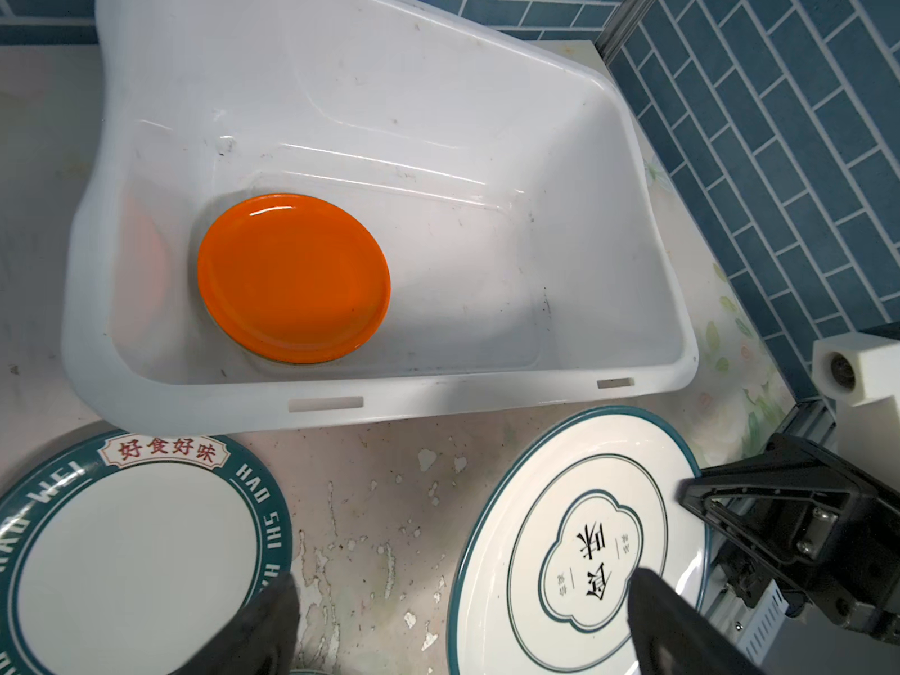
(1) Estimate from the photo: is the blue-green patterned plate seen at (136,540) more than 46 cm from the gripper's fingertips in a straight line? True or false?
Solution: false
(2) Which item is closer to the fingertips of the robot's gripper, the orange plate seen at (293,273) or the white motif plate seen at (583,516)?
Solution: the white motif plate
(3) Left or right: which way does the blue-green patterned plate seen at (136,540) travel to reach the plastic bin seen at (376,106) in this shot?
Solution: right
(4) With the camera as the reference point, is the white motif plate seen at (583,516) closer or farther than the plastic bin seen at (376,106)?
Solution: closer
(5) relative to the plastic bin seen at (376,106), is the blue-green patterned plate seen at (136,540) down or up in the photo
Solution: down
